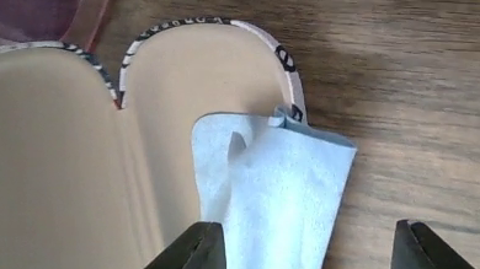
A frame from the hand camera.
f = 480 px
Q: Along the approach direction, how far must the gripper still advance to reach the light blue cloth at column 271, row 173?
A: Approximately 0.038 m.
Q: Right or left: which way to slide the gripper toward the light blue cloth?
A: Left.
